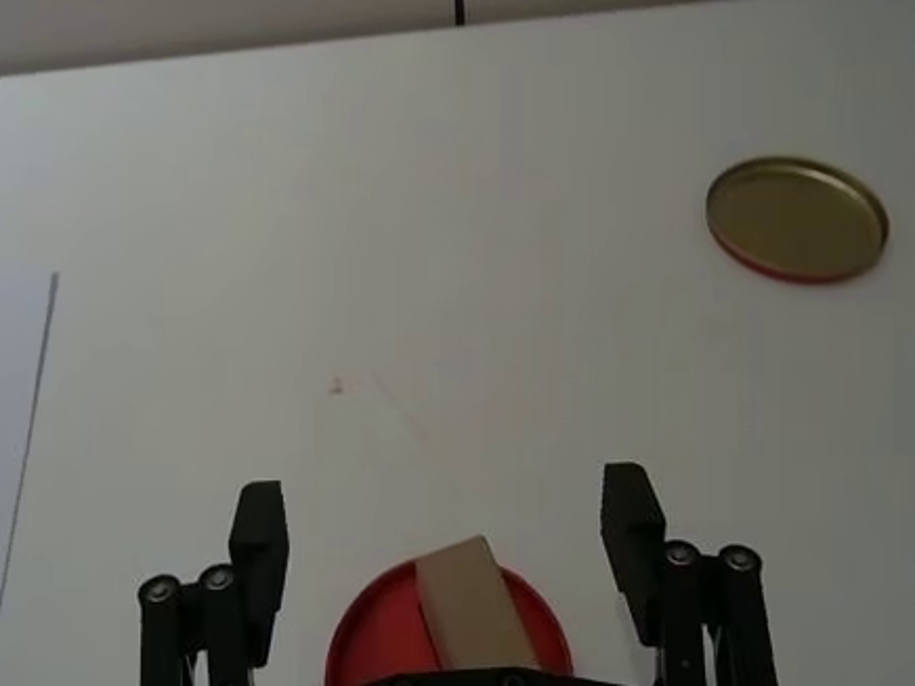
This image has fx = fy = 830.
the gold lid breadth = 6.7cm
